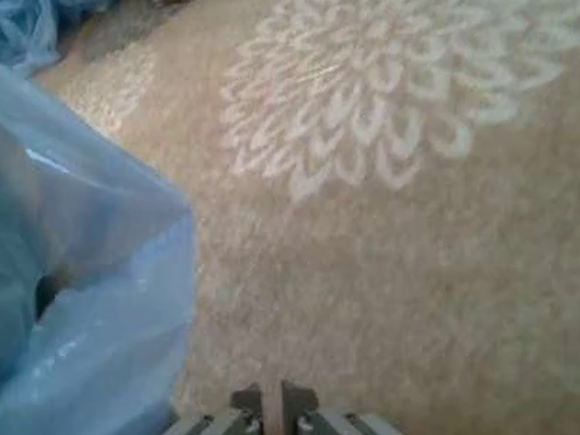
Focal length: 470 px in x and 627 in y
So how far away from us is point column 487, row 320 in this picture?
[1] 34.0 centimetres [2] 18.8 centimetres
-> [1]
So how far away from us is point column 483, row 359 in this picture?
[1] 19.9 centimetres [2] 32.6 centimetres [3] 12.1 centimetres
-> [2]
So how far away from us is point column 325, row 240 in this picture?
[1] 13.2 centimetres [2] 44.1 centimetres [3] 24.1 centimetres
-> [2]
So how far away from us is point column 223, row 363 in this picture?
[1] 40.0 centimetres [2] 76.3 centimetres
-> [1]
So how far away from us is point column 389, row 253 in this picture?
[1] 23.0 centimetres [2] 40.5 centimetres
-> [2]
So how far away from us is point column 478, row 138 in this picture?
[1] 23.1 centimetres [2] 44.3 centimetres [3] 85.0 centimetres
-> [2]
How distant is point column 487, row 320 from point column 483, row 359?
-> 2.4 centimetres.
